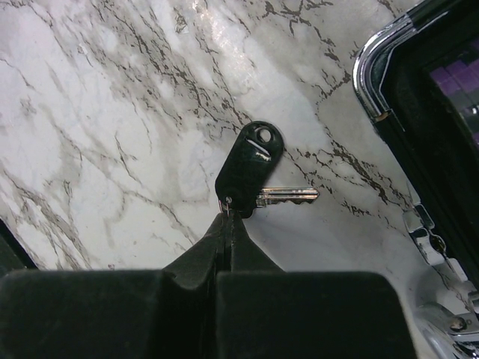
The silver key at <270, 196> — how far ahead of the fingertips along the approach axis, in centimeters? Just the number. -> 0.6
Please say if the silver key at <270, 196> is on the left or right of the tool. -> right
